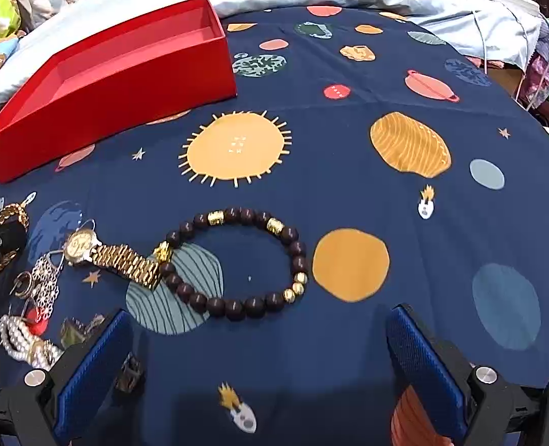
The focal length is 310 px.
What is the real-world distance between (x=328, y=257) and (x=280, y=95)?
141 millimetres

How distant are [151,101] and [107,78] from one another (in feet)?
0.129

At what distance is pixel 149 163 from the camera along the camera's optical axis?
0.635ft

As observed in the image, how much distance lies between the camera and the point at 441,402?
0.221 feet

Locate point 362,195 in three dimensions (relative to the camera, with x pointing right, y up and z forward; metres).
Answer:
(0.045, 0.014, 0.156)

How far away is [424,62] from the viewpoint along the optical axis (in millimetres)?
250

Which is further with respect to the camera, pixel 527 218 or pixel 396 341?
pixel 527 218

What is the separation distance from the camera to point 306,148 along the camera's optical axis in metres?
0.182

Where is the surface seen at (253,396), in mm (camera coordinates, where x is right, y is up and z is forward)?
(-7, -65, 104)

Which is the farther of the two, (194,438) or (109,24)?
(109,24)

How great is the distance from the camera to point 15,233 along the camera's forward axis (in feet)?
0.504

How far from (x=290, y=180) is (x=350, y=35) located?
0.798 feet

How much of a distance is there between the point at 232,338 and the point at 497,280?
12.2 cm

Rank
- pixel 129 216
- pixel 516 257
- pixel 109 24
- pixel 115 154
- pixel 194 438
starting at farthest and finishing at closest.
pixel 109 24, pixel 115 154, pixel 129 216, pixel 516 257, pixel 194 438

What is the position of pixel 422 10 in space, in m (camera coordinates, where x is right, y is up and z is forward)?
(0.238, 0.334, 0.372)

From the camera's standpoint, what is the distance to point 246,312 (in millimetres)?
124

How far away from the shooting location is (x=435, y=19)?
14.83 inches

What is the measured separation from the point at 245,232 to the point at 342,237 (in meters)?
0.046

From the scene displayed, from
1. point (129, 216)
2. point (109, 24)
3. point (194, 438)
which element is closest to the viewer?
point (194, 438)

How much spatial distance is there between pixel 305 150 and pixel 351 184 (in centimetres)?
3.7

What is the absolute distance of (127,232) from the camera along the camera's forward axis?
161 mm

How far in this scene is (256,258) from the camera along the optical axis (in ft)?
0.466

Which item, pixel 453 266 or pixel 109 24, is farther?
pixel 109 24
